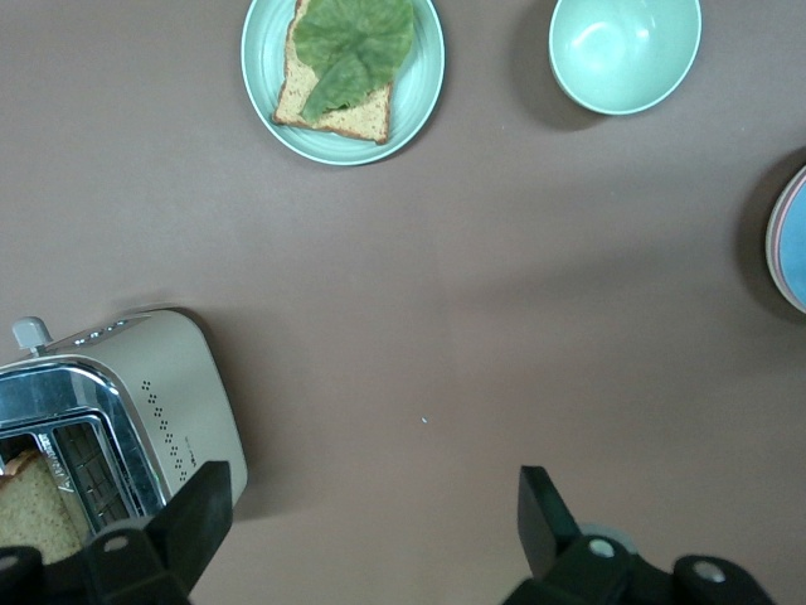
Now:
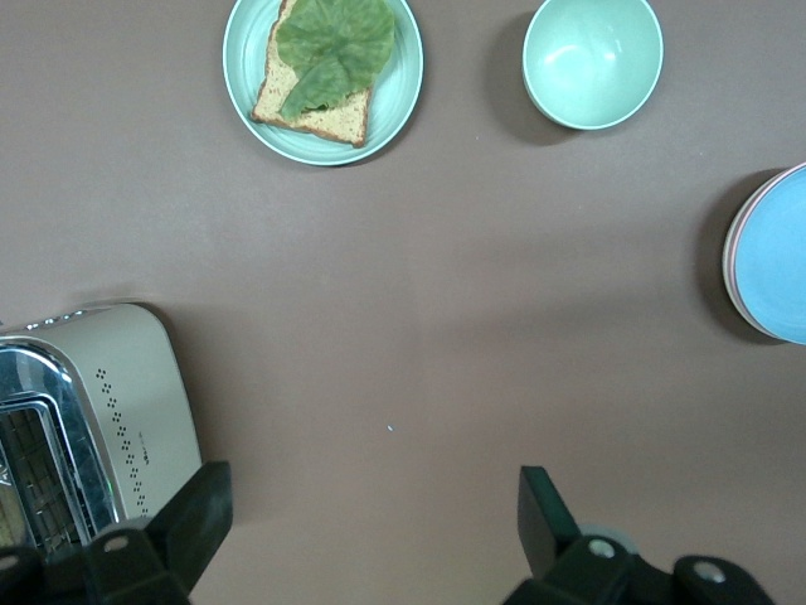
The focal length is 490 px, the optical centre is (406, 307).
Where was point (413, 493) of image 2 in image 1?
[450, 482]
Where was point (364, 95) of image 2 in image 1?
[385, 91]
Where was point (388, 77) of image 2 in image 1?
[409, 71]
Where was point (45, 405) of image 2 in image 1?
[98, 418]
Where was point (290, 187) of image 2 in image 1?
[315, 187]
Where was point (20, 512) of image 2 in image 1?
[83, 514]
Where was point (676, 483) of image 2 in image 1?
[716, 468]
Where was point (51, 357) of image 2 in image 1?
[98, 373]
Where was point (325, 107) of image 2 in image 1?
[346, 106]
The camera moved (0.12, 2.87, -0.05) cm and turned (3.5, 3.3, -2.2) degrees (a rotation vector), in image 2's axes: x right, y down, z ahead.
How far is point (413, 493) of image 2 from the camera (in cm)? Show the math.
Match in image 1: (450, 482)
Lens distortion: small
Without the rotation = (450, 482) rotated by (-3.5, -3.3, 2.2) degrees = (415, 517)
Parallax in y = 517 - 493 = 24 px
Pixels from centre = 517 - 307 = 210 px
Depth = (focal length * move down - pixels from centre * move ahead) / parallax = (490 * 2.87 - 210 * (-0.05)) / 24 = (1406.3 - (-10.5)) / 24 = 1416.8 / 24 = 59.0 cm
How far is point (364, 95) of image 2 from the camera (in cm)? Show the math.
Match in image 1: (385, 91)
Lens distortion: small
Without the rotation = (385, 91) rotated by (-3.5, -3.3, 2.2) degrees = (365, 124)
Parallax in y = 124 - 95 = 29 px
Pixels from centre = 124 - 307 = -183 px
Depth = (focal length * move down - pixels from centre * move ahead) / parallax = (490 * 2.87 - (-183) * (-0.05)) / 29 = (1406.3 - 9.15) / 29 = 1397.15 / 29 = 48.2 cm
